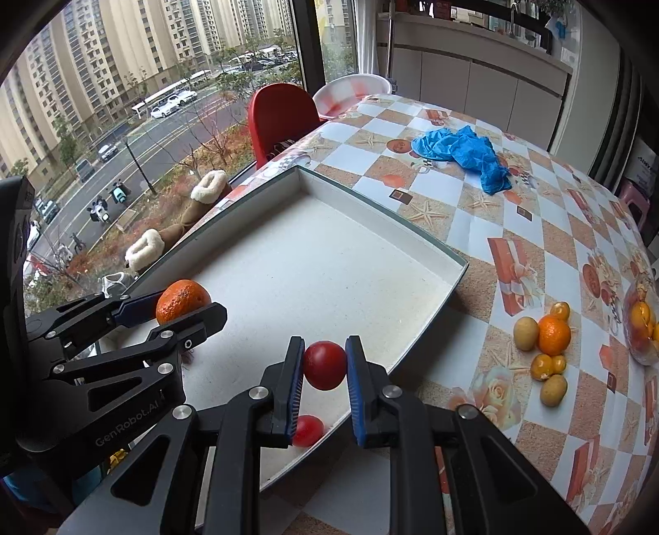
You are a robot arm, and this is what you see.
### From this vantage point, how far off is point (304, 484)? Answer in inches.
5.3 inches

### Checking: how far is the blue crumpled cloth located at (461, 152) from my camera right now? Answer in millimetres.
290 millimetres

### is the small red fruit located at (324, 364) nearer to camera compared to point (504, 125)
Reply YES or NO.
YES

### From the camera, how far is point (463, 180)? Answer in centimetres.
28.8 centimetres

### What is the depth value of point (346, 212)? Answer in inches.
10.1 inches

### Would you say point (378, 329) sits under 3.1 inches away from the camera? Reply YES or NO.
NO

